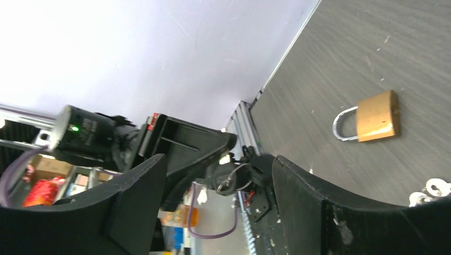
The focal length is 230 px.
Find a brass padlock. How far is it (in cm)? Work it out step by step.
Location: (376, 116)
Edge pixels: (333, 123), (400, 112)
Size in the image = sqrt((400 - 333)^2 + (123 - 112)^2) = 68 px
Actual size ≈ 9.8 cm
Depth = focal length * actual size / size in the image = 230 * 9.8 / 68 = 33.1 cm
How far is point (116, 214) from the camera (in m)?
0.08
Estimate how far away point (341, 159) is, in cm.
36.7
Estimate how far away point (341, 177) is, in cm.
35.9
